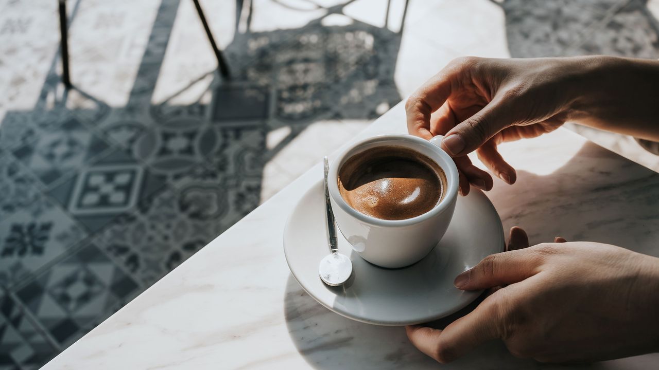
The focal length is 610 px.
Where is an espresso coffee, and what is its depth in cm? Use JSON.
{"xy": [391, 182], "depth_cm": 40.8}
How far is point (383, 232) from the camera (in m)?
0.361
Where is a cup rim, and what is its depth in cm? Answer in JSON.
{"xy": [404, 222], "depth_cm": 35.8}
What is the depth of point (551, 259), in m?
0.366
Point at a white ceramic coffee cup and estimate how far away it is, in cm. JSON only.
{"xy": [395, 232], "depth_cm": 36.0}
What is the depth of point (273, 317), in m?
0.398
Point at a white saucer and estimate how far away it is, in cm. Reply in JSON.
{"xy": [393, 285], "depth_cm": 38.6}
